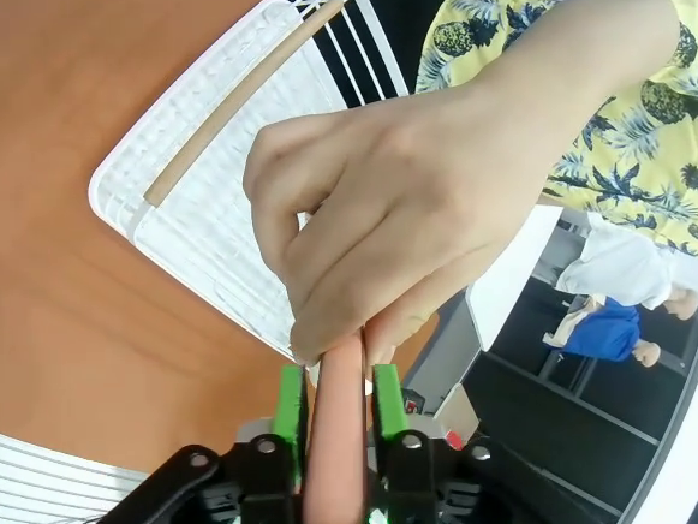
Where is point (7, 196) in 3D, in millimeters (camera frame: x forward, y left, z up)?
(294, 296, 60)

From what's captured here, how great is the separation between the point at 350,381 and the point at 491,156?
101 mm

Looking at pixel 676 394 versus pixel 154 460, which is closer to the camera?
pixel 154 460

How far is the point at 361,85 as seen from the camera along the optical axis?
23.45 inches

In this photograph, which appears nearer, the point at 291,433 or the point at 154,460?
the point at 291,433

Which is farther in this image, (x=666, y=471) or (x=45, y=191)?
(x=666, y=471)

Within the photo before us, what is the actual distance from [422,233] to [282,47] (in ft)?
0.798

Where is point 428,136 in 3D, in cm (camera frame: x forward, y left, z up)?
(16.0, -3.0, 4.8)

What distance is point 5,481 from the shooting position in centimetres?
42.8

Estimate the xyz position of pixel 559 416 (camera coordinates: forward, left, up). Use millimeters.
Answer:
(4100, -2268, -1634)

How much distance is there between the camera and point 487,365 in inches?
189.03

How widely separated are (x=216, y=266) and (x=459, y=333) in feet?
12.665

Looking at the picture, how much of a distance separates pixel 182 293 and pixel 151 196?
235 millimetres

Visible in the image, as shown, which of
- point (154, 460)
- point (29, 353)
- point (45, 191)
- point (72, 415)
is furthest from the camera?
point (154, 460)

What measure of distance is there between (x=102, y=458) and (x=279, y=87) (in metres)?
0.529

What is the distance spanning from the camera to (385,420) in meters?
0.115

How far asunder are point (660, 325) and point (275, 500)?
525.7 centimetres

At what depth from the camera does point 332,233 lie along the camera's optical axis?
17.1 centimetres

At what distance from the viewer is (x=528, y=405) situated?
4.330 metres

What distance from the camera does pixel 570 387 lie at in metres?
4.234

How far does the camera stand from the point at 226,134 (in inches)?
18.19

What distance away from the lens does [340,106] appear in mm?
581

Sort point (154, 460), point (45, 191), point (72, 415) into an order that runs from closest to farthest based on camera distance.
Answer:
1. point (45, 191)
2. point (72, 415)
3. point (154, 460)
